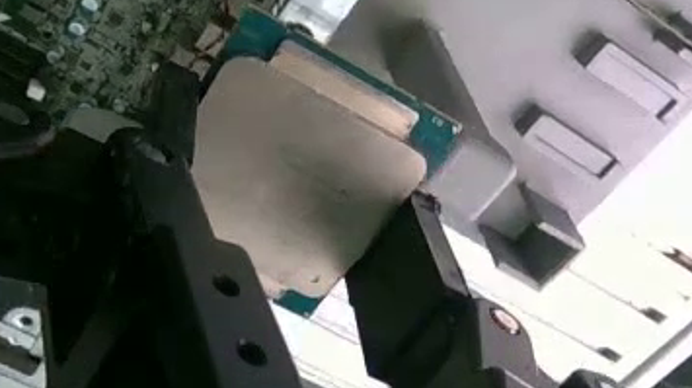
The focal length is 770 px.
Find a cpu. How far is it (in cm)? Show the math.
Pixel: (308, 176)
Edges: (197, 114), (385, 222)
Size in the image = √((385 - 197)² + (222 - 114)²) = 217 px
Actual size ≈ 4.1 cm
Depth = focal length · actual size / size in the image = 770 · 4.1 / 217 = 14.5 cm
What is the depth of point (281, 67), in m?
0.132
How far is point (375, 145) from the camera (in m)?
0.137
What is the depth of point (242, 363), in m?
0.075
